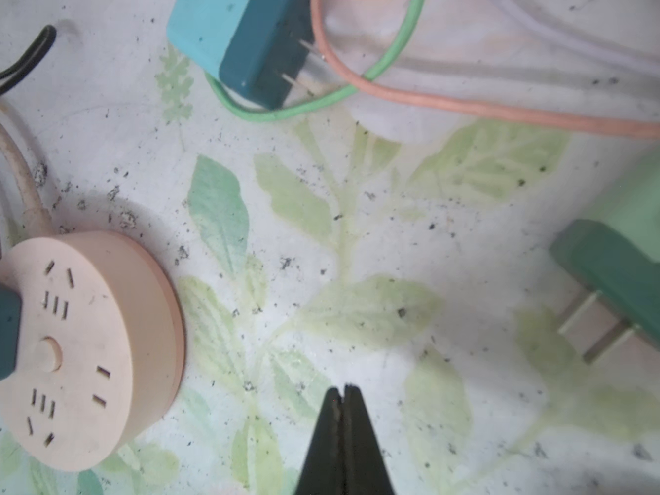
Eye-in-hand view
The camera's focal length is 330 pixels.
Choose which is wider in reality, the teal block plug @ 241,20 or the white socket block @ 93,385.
The white socket block.
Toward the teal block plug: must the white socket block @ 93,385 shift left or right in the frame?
Right.
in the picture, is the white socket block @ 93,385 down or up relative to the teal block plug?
Down.
